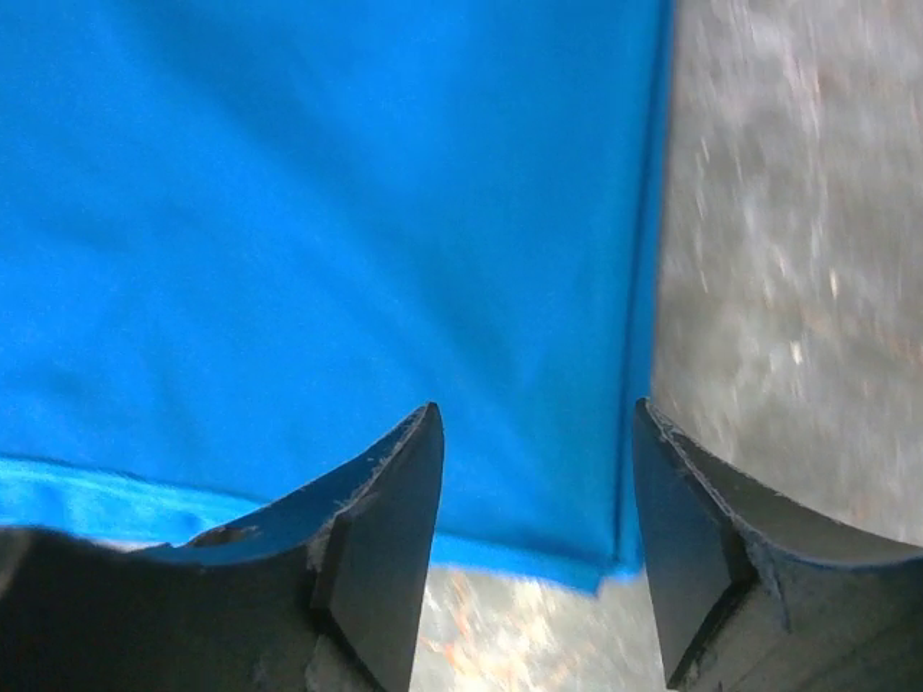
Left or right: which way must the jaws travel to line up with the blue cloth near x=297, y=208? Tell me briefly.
Going by the photo, left.
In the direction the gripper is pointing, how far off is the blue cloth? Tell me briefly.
About 3.3 inches.
